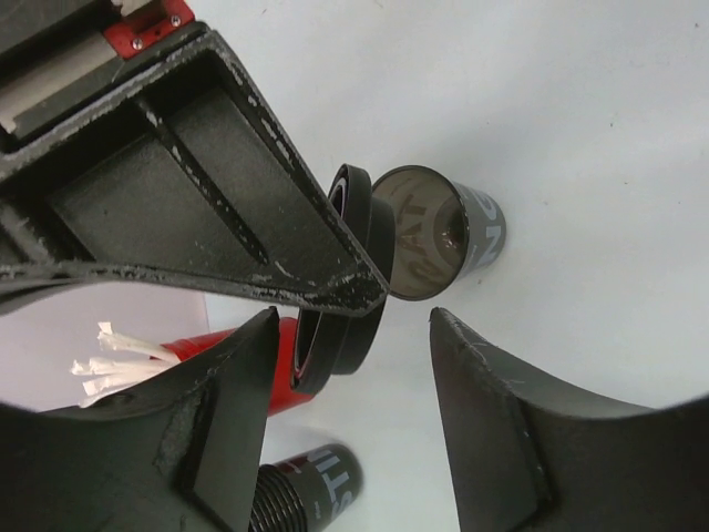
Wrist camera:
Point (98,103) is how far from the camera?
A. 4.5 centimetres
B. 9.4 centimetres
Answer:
B
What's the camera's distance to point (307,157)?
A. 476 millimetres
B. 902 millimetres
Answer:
A
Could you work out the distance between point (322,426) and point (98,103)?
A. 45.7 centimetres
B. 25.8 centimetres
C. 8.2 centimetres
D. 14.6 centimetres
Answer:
A
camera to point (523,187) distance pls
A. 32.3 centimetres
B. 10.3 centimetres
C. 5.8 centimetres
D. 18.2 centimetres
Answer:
A
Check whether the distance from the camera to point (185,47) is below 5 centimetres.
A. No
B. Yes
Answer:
A
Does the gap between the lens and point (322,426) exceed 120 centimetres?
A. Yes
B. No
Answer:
B
